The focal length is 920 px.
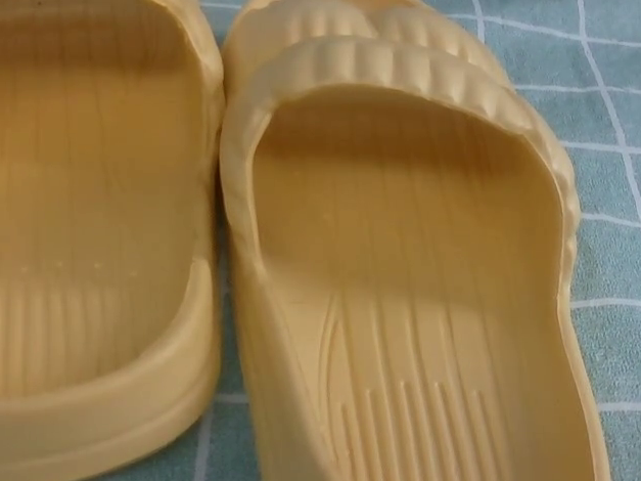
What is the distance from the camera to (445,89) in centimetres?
23.8

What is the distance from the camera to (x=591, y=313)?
275mm

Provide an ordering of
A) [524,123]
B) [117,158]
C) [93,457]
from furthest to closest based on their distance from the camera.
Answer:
[117,158]
[524,123]
[93,457]

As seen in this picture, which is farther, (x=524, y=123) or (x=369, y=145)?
(x=369, y=145)

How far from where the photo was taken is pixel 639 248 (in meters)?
0.300

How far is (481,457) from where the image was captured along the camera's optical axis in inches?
8.58

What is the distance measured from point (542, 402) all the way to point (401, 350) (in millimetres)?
39

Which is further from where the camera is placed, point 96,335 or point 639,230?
point 639,230

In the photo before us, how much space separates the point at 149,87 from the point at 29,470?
0.150 m

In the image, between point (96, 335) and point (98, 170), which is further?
point (98, 170)

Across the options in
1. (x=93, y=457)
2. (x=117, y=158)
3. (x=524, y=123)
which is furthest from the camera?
(x=117, y=158)

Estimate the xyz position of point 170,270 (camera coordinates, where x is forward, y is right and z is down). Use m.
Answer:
(0.247, -0.039, 0.008)

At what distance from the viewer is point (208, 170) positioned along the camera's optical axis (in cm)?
26.1

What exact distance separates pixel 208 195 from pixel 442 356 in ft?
0.252

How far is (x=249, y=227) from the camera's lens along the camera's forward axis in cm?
23.9

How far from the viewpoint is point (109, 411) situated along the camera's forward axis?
0.205 meters

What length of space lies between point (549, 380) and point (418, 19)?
123 mm

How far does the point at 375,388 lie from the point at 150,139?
0.115 meters

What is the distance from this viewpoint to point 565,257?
0.814 ft

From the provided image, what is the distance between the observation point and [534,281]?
25.3 cm

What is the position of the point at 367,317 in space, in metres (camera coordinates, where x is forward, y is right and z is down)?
(0.248, 0.013, 0.021)

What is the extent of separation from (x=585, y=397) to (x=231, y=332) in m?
0.097

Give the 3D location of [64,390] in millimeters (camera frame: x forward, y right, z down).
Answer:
(202, -55, 32)
